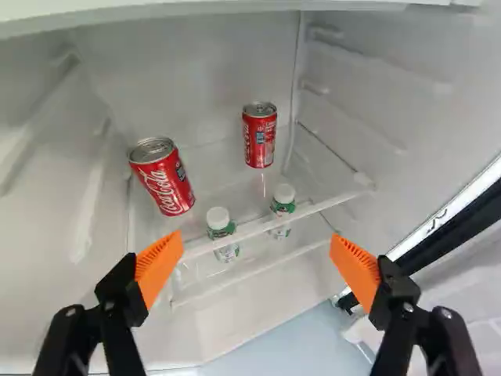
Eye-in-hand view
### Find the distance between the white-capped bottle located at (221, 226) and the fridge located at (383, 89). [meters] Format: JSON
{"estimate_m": 0.320}

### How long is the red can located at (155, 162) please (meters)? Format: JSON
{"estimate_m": 0.108}

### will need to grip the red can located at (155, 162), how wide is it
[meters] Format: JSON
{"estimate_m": 0.052}

